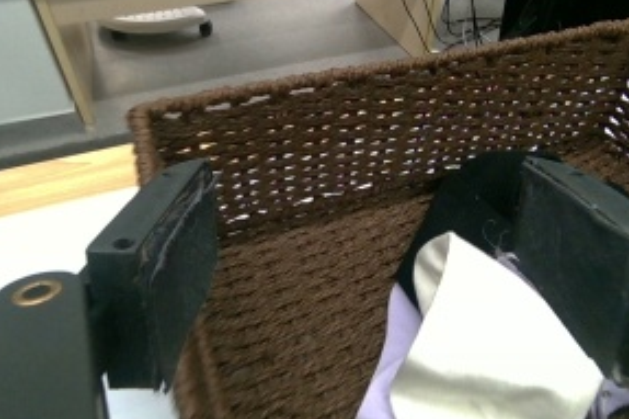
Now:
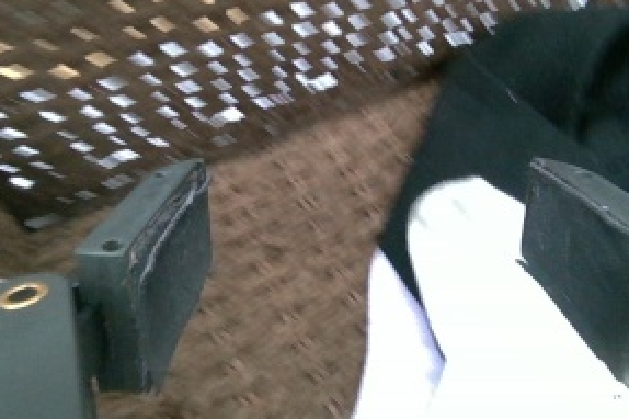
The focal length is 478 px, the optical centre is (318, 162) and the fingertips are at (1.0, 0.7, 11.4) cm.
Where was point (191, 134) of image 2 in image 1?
[281, 209]
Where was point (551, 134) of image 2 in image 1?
[498, 218]
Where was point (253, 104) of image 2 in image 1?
[322, 196]
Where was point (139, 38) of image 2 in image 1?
[275, 148]
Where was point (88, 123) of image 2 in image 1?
[234, 194]
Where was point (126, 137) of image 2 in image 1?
[249, 206]
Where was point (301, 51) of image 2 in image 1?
[356, 167]
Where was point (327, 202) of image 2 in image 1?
[363, 255]
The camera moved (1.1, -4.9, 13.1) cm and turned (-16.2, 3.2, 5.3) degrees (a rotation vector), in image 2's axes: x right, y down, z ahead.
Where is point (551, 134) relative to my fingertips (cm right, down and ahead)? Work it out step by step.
Match in image 1: (498, 218)
Lens distortion: small
Corrected for the turn = (498, 218) rotated by (16.2, -3.2, -5.3) degrees = (468, 67)
Disparity in x = 468 - 551 = -83 px
Pixels from centre = 468 - 318 = 150 px
Depth = (focal length · move right - pixels from centre · move ahead) / disparity = (478 · 1.1 - 150 · 13.1) / (-83) = (525.8 - 1965) / (-83) = -1439.2 / (-83) = 17.3 cm
Right of the camera = (x - centre x) · depth / focal length = (551 - 318) · 17.3 / 478 = 8.4 cm
Down from the camera = (y - centre y) · depth / focal length = (134 - 162) · 17.3 / 478 = -1.0 cm
From the fingertips = (right, down, depth) - fingertips = (8.4, -1.0, 17.3) - (1.0, 0.7, 11.4) = (7.4, -1.7, 5.9) cm
Between the fingers? no
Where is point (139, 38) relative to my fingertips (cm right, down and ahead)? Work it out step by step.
Match in image 1: (275, 148)
Lens distortion: small
Corrected for the turn = (275, 148) rotated by (16.2, -3.2, -5.3) degrees = (237, 13)
Disparity in x = 237 - 139 = 98 px
Pixels from centre = 237 - 318 = -81 px
Depth = (focal length · move right - pixels from centre · move ahead) / disparity = (478 · 1.1 - (-81) · 13.1) / 98 = (525.8 - (-1061.1)) / 98 = 1586.9 / 98 = 16.2 cm
Right of the camera = (x - centre x) · depth / focal length = (139 - 318) · 16.2 / 478 = -6.1 cm
Down from the camera = (y - centre y) · depth / focal length = (38 - 162) · 16.2 / 478 = -4.2 cm
From the fingertips = (right, down, depth) - fingertips = (-6.1, -4.2, 16.2) - (1.0, 0.7, 11.4) = (-7.1, -4.9, 4.8) cm
Between the fingers? no
